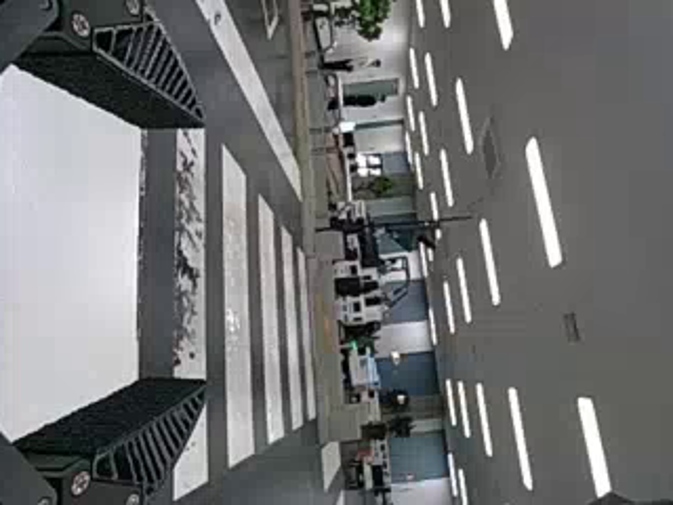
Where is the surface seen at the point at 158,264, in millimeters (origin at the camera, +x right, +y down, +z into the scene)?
(-864, 56, 2310)

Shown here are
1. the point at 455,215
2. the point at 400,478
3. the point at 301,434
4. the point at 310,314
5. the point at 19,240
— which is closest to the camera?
the point at 19,240

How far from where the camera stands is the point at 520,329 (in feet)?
17.88

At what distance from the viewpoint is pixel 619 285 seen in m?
3.00

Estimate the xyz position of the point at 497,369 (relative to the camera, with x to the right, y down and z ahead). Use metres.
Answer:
(2.475, 1.796, 6.840)

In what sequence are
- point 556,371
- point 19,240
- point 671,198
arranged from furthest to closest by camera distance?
point 556,371 → point 671,198 → point 19,240

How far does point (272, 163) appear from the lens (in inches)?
201.20

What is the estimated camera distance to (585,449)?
12.570 ft

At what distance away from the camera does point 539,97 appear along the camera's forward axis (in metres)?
4.12

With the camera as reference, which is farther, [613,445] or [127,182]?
[613,445]

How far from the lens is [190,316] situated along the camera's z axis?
8.557ft

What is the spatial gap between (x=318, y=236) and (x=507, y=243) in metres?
2.79

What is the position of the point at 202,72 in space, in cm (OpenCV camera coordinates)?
(-91.5, -124.4, 322.0)

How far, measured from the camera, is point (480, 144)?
6.33 metres

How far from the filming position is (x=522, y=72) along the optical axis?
448.4 cm

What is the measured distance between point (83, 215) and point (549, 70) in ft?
13.78

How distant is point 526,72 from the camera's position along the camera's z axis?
4351 mm

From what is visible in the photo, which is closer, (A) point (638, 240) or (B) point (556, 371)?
(A) point (638, 240)

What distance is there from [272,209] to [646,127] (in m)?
3.49

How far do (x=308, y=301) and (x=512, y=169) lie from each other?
10.760ft

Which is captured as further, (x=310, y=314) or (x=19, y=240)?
(x=310, y=314)

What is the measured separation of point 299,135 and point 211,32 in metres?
3.62

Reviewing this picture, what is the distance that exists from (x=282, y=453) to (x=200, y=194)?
8.513 feet
